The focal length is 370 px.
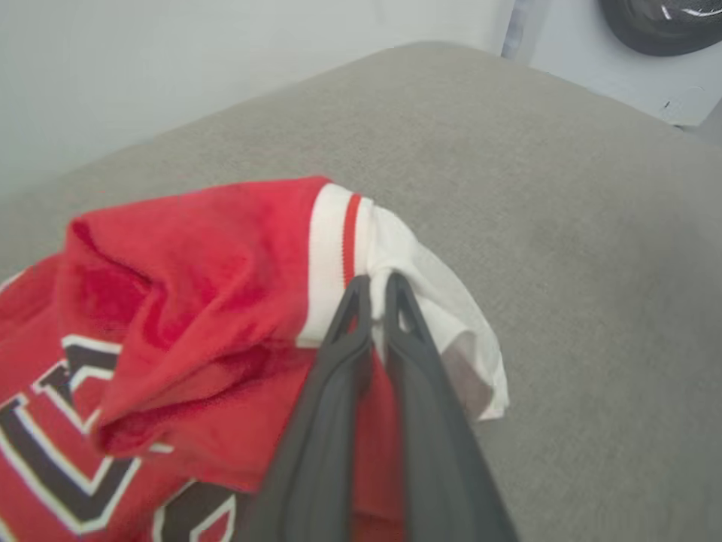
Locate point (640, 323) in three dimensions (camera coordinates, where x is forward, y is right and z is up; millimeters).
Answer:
(203, 166, -32)

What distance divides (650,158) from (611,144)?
0.038 meters

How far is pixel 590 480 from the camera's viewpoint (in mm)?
154

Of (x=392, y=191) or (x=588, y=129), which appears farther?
(x=588, y=129)

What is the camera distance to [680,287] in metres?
0.222

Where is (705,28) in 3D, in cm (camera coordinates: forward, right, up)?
(76.5, 83.7, 59.2)

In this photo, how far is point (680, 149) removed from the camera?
13.05 inches

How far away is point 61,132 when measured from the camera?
0.407m

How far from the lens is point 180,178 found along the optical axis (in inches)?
10.88

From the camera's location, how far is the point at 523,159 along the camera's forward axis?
0.981 ft

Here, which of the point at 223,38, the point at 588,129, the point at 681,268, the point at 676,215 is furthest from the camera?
the point at 223,38

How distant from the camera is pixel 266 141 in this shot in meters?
0.311

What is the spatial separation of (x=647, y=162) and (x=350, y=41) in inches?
17.97

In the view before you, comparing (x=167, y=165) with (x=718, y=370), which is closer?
(x=718, y=370)

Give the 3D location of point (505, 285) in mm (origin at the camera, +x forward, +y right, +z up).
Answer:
(212, 86, -9)

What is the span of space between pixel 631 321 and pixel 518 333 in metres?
0.076

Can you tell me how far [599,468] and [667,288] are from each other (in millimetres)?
137

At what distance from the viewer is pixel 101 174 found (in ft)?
0.949

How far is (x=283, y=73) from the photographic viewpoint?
526 millimetres

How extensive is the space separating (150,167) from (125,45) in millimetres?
212

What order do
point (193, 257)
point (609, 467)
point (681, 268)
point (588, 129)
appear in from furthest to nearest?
1. point (588, 129)
2. point (681, 268)
3. point (609, 467)
4. point (193, 257)

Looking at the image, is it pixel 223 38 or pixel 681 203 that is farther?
pixel 223 38

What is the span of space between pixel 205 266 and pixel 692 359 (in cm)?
25.6
